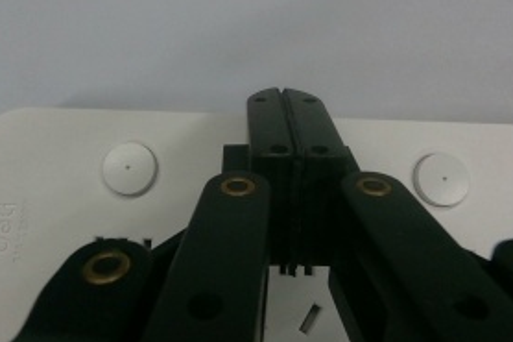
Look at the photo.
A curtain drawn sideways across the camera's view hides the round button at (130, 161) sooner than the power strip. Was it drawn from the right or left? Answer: Left
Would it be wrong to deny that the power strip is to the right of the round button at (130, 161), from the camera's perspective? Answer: Yes
